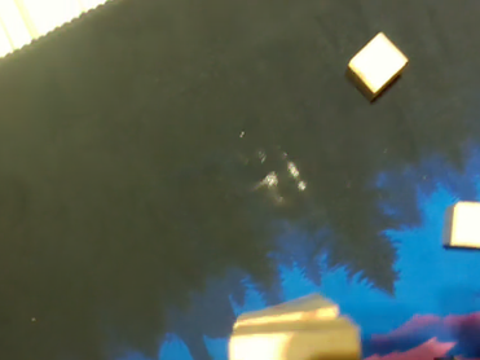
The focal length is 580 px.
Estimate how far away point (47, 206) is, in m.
0.484
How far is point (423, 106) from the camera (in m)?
0.459
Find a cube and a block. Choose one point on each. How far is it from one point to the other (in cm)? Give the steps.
Cube: pixel (379, 60), depth ≈ 43.4 cm
Block: pixel (472, 218), depth ≈ 42.5 cm
Offset in the image plane ≈ 13.4 cm
Depth offset = 43.4 - 42.5 = 0.9 cm
Total distance = √(offset in the image plane² + depth offset²) = √(13.4² + 0.9²) = 13.4 cm
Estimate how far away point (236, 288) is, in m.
0.470
